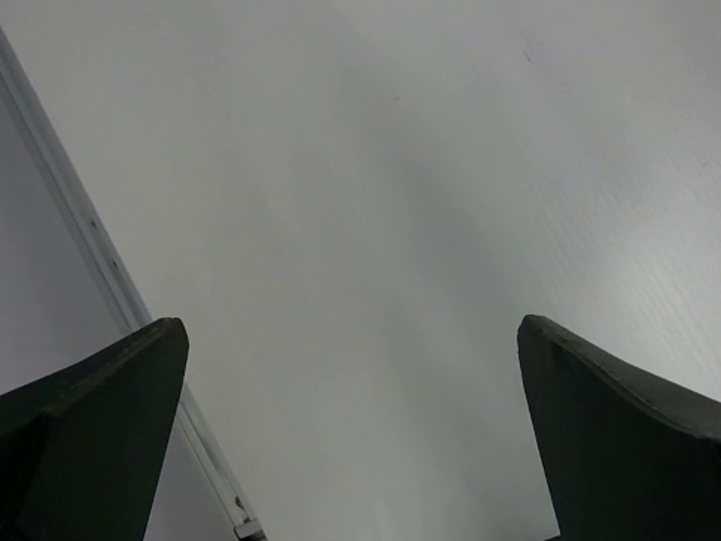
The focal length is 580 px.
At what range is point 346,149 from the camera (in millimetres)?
402

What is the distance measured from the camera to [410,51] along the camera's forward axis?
37.8cm

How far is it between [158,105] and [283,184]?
0.129 meters

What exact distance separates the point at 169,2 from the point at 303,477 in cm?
38.1

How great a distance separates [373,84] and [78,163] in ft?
0.899

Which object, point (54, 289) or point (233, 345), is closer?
point (233, 345)

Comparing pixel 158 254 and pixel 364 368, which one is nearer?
pixel 364 368

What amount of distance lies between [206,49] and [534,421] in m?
0.390

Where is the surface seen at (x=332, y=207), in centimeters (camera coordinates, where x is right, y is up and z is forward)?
(-2.0, 4.4, 41.1)

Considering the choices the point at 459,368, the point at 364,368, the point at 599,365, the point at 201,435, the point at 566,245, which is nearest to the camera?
the point at 599,365

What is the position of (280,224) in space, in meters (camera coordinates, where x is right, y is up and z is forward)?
(-0.059, 0.034, 0.428)

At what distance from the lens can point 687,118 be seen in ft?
1.072

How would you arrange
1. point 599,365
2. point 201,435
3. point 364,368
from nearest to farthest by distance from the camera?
point 599,365 < point 364,368 < point 201,435

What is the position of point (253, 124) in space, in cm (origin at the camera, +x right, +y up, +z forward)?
(-7.9, 10.8, 42.6)

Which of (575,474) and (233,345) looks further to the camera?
(233,345)

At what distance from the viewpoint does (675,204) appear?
0.334 m

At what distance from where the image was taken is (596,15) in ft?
1.103

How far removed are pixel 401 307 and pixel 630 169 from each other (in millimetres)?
167

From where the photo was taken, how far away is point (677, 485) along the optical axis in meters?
0.078

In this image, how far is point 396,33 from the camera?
1.244 ft

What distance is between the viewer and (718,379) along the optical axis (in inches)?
13.30

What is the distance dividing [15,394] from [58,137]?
0.489m

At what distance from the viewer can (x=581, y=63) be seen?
34.3cm
